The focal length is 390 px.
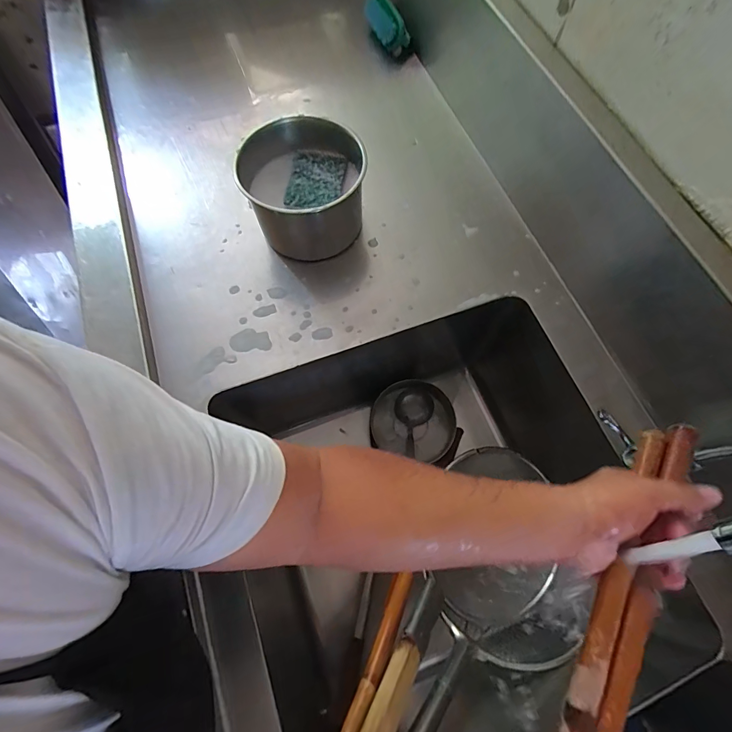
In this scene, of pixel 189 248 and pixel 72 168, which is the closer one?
pixel 189 248

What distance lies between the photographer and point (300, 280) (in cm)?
58.3

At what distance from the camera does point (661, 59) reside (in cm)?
40.8

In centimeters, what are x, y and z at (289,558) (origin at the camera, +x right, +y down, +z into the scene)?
(-6.0, 15.1, 30.2)

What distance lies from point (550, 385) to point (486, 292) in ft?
0.995

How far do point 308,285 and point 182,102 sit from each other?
982 millimetres

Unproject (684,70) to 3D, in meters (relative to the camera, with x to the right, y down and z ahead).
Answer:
(0.324, -0.301, 0.392)

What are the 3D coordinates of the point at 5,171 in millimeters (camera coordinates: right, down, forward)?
(-973, -523, 1039)

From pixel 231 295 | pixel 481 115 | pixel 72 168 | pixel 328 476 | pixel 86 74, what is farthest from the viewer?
pixel 72 168

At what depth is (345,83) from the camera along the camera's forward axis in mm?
792

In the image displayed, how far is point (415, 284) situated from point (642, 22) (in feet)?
1.201

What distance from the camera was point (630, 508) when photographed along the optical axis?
31.8 centimetres

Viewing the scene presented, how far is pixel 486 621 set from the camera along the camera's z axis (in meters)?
0.594

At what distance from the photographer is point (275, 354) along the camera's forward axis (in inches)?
21.14

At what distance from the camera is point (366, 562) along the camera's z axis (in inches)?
12.30

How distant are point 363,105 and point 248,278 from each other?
0.521 metres

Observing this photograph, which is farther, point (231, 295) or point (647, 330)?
point (231, 295)

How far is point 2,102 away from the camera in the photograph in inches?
36.88

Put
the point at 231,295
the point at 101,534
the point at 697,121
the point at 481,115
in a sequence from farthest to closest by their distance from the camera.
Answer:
the point at 481,115, the point at 231,295, the point at 697,121, the point at 101,534

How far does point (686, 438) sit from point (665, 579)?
5.02 inches

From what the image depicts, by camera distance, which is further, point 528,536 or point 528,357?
point 528,357

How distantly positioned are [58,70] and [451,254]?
90.8 cm

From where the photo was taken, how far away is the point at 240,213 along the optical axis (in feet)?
2.031
